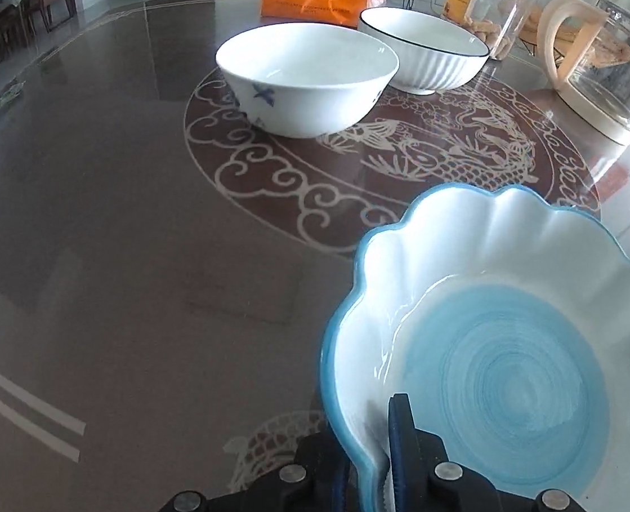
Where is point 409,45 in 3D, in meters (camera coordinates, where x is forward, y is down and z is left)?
(0.210, -0.154, -0.059)

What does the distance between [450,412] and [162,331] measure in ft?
0.42

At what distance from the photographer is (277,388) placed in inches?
5.29

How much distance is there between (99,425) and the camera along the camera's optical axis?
0.12m

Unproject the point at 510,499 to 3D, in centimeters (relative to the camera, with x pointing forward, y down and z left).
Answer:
(5.7, 5.7, -4.5)

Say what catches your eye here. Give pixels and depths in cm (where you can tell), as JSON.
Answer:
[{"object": "black-rimmed ribbed bowl", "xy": [424, 50], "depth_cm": 20.9}, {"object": "plain white bowl", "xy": [305, 79]}, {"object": "scalloped blue-and-white plate", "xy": [506, 357], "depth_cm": 13.1}, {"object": "glass-topped table", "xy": [112, 279]}]

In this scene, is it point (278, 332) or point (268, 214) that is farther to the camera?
point (268, 214)

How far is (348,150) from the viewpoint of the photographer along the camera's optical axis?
21.8 centimetres

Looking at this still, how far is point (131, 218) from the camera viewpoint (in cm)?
18.0

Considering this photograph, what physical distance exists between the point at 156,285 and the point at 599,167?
1.306 ft

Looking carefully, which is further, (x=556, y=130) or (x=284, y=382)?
(x=556, y=130)

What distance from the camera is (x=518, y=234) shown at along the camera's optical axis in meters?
0.14

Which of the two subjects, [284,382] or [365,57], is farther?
[365,57]

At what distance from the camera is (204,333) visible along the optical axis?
0.15m

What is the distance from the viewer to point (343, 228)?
181 mm

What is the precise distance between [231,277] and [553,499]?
15.2 cm

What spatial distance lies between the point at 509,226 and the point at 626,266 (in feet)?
0.23

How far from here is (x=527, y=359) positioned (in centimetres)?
13.1
